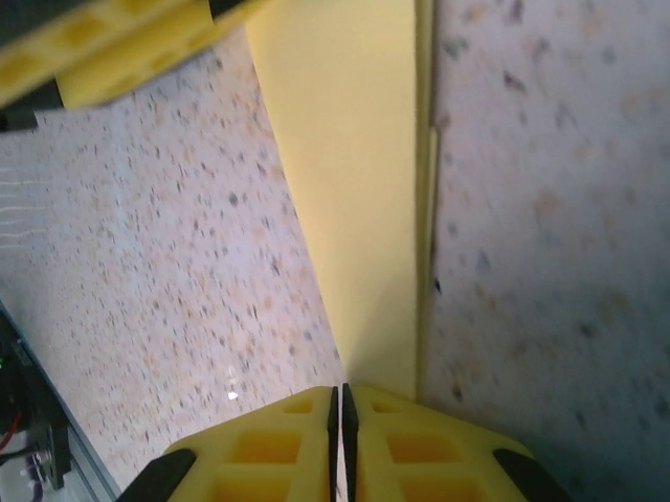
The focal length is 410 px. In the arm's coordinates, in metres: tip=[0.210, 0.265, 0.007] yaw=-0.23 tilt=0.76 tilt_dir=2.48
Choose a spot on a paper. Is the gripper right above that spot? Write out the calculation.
Paper: at (345, 157)
Where the gripper would land: (353, 400)
Offset right in the picture ≈ 0.003 m
Offset up in the picture ≈ 0.055 m
Picture right, in the arm's axes = (cos(yaw), sin(yaw)) = (cos(-0.23), sin(-0.23)) = (0.974, -0.228)
Picture up, in the arm's axes = (-sin(yaw), cos(yaw)) = (0.228, 0.974)
Move = offset right × picture right + offset up × picture up = 0.003 × (0.974, -0.228) + 0.055 × (0.228, 0.974) = (0.015, 0.053) m
Goal = tip + move = (0.210, 0.265) + (0.015, 0.053) = (0.225, 0.318) m
Distance to move = √(0.015² + 0.053²) = 0.055 m
Lined up (within 0.02 m)? 0.055 ≥ 0.02, so no
